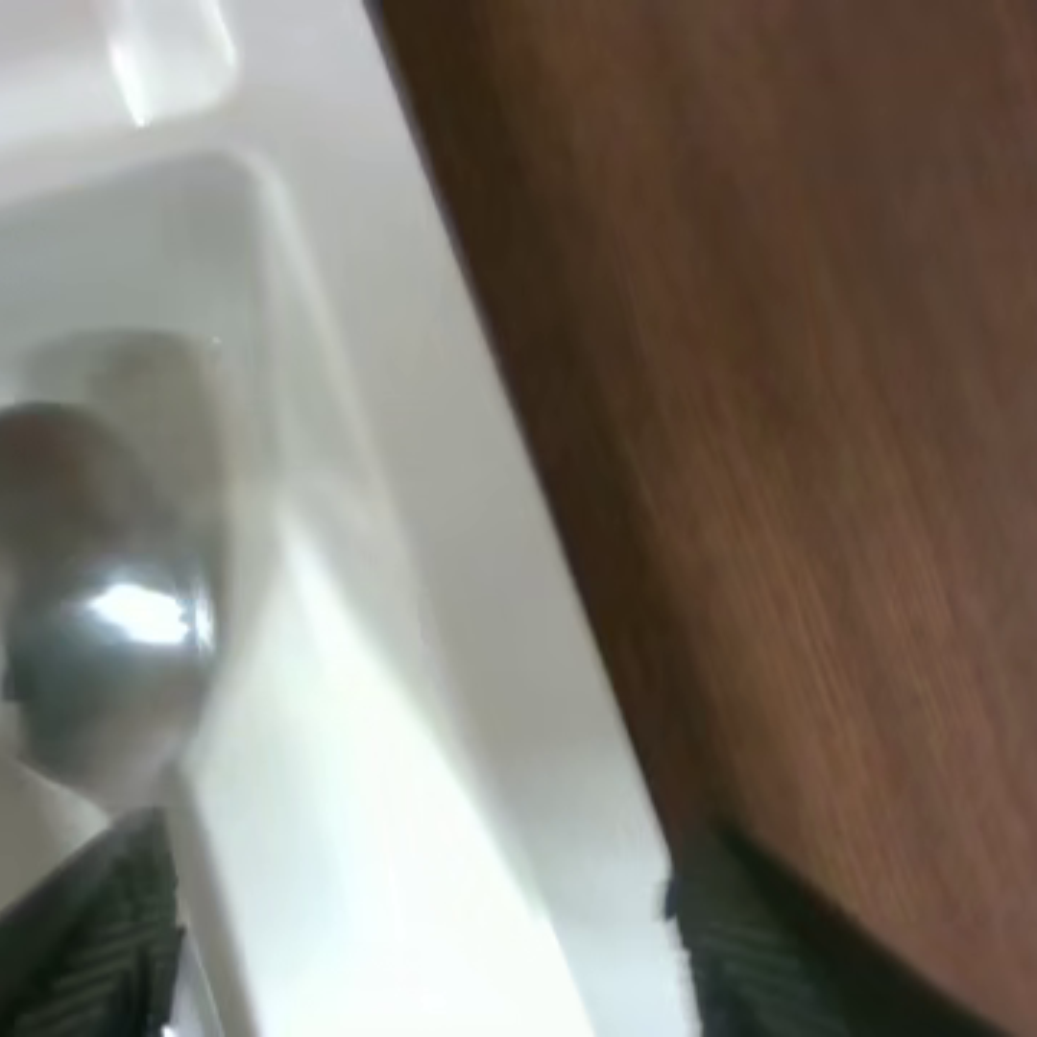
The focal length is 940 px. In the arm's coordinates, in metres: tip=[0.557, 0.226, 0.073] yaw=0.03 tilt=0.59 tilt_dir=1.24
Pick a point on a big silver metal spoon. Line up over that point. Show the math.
Big silver metal spoon: pixel (61, 571)
Going straight down, the gripper lands at: (322, 753)
Offset right in the image ≈ -0.045 m
Offset up in the image ≈ 0.031 m
Image right, in the arm's axes = (cos(yaw), sin(yaw)) = (cos(0.03), sin(0.03)) = (1.000, 0.030)
Image up, in the arm's axes = (-sin(yaw), cos(yaw)) = (-0.030, 1.000)
Move = offset right × image right + offset up × image up = -0.045 × (1.000, 0.030) + 0.031 × (-0.030, 1.000) = (-0.046, 0.030) m
Goal = tip + move = (0.557, 0.226) + (-0.046, 0.030) = (0.511, 0.256) m
Length of the move = √((-0.046)² + 0.030²) = 0.055 m
Lined up before the move (within 0.02 m)? 0.055 ≥ 0.02, so no
